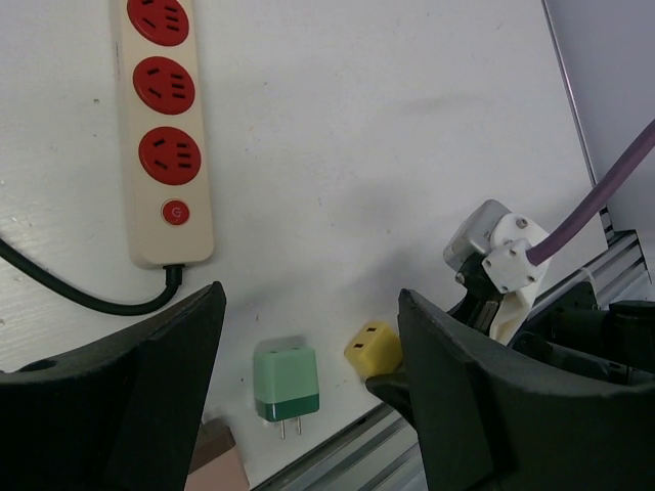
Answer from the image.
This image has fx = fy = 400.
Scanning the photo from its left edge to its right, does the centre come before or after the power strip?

after

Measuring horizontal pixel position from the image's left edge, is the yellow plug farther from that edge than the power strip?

yes

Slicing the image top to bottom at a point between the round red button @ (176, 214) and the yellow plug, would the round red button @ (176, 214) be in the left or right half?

left

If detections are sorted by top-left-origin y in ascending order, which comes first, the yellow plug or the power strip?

the power strip

